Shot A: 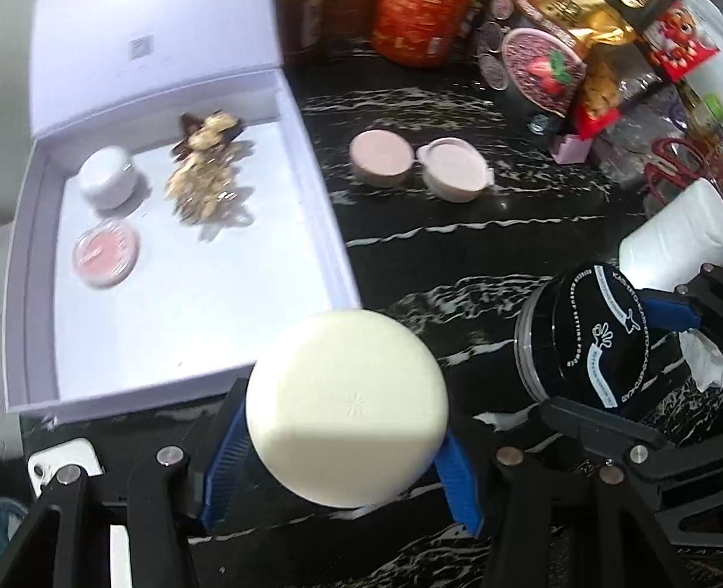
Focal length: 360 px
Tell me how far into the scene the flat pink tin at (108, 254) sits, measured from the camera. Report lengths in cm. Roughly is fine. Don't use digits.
Twenty-two centimetres

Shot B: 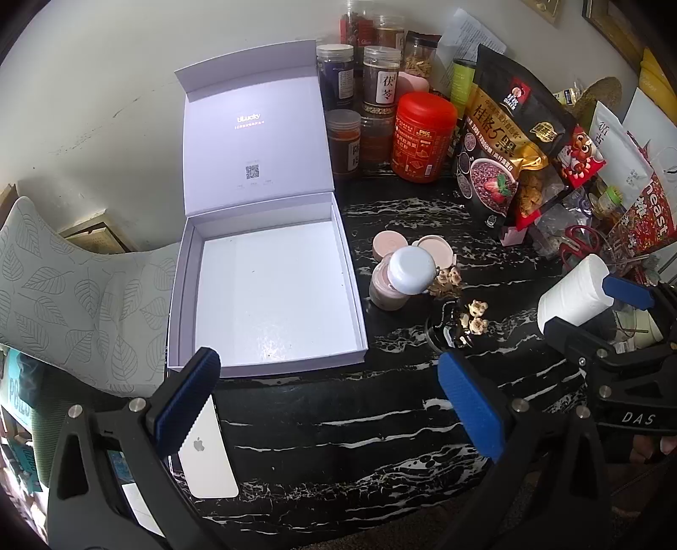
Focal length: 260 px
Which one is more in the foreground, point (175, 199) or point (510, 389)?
Point (510, 389)

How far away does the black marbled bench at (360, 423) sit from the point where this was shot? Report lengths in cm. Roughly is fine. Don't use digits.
Twenty-six centimetres

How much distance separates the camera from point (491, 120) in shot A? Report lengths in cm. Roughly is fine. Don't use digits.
Thirty-five centimetres

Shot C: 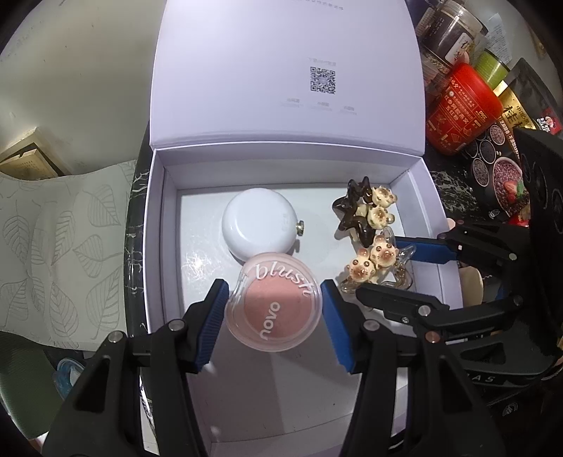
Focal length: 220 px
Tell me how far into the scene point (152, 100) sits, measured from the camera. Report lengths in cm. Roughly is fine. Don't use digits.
Ten centimetres

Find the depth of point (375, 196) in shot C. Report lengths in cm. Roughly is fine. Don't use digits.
Fifteen centimetres

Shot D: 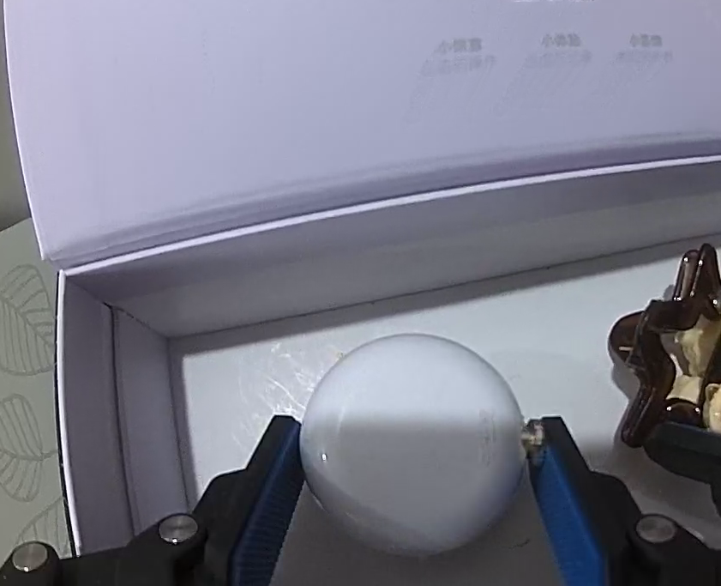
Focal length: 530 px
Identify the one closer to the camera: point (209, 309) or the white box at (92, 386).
The white box at (92, 386)

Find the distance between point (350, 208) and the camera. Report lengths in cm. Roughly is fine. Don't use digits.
Ten centimetres

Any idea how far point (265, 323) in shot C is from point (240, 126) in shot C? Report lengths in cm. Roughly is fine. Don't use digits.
Eleven centimetres

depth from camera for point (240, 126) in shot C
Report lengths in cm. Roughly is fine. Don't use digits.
Twelve centimetres

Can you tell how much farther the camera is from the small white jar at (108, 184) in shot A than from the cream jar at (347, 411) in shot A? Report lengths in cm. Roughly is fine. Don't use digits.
Thirteen centimetres

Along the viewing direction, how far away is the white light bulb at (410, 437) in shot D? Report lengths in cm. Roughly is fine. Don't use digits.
Ten centimetres

